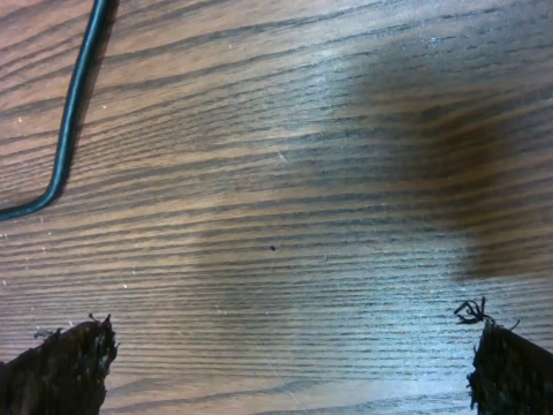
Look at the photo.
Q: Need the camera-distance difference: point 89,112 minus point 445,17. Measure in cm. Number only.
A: 4.5
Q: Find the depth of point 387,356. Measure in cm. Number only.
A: 12.9
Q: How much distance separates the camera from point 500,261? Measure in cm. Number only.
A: 10.7
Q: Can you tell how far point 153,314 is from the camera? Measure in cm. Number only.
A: 15.8
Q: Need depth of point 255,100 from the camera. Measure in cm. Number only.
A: 11.7
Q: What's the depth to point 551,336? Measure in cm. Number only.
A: 10.8
